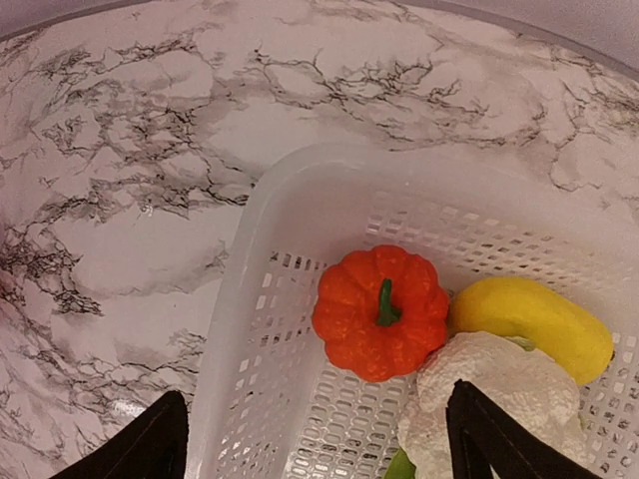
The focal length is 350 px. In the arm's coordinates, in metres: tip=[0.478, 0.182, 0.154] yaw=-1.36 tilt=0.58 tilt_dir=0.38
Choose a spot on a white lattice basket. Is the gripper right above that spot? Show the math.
White lattice basket: at (278, 413)
Going straight down, the gripper lands at: (331, 351)
Error right in the image ≈ -0.036 m
Error up in the image ≈ -0.048 m
Image right, in the arm's axes = (cos(yaw), sin(yaw)) = (cos(-1.36), sin(-1.36)) = (0.209, -0.978)
Image up, in the arm's axes = (-sin(yaw), cos(yaw)) = (0.978, 0.209)
Move = error right · image right + error up · image up = -0.036 · (0.209, -0.978) + (-0.048) · (0.978, 0.209) = (-0.054, 0.025) m
New position = tip + move = (0.478, 0.182) + (-0.054, 0.025) = (0.424, 0.207) m
Length of the move = √((-0.054)² + 0.025²) = 0.060 m
Lined up (within 0.02 m)? 0.060 ≥ 0.02, so no
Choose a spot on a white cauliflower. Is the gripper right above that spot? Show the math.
White cauliflower: at (526, 383)
Going straight down, the gripper lands at: (331, 351)
Error right in the image ≈ 0.095 m
Error up in the image ≈ -0.014 m
Image right, in the arm's axes = (cos(yaw), sin(yaw)) = (cos(-1.36), sin(-1.36)) = (0.209, -0.978)
Image up, in the arm's axes = (-sin(yaw), cos(yaw)) = (0.978, 0.209)
Move = error right · image right + error up · image up = 0.095 · (0.209, -0.978) + (-0.014) · (0.978, 0.209) = (0.006, -0.096) m
New position = tip + move = (0.478, 0.182) + (0.006, -0.096) = (0.484, 0.086) m
Length of the move = √(0.006² + (-0.096)²) = 0.096 m
Lined up (within 0.02 m)? 0.096 ≥ 0.02, so no
